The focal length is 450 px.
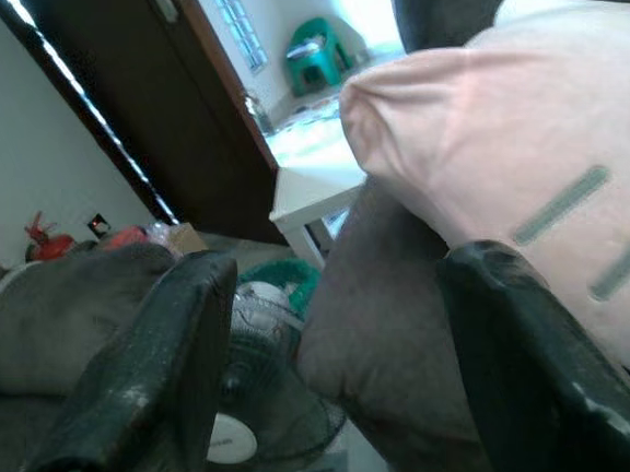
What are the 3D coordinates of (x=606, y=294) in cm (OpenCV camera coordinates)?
(17.0, 3.4, 26.0)

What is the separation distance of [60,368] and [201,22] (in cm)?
92.6

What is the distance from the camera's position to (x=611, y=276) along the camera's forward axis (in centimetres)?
25.9

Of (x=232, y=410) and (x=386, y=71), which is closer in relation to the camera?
(x=386, y=71)

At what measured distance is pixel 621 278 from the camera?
0.257 m

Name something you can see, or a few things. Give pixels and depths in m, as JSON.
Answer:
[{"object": "pillow", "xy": [503, 144], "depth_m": 0.298}]

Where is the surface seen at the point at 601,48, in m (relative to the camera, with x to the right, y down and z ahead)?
(0.198, -0.130, 0.310)

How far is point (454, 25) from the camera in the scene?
694mm

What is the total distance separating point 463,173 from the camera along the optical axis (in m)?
0.307

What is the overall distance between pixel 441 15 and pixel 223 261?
2.435 feet

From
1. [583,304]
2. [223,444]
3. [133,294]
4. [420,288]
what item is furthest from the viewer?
[133,294]

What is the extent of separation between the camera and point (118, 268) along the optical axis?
0.770 m

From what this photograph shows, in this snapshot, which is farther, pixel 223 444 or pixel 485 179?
pixel 223 444

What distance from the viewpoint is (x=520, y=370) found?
0.223ft

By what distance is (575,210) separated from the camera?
270mm

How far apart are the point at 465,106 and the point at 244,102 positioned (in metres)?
1.069

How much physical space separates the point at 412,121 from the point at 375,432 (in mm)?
274

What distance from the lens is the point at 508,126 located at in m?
0.301
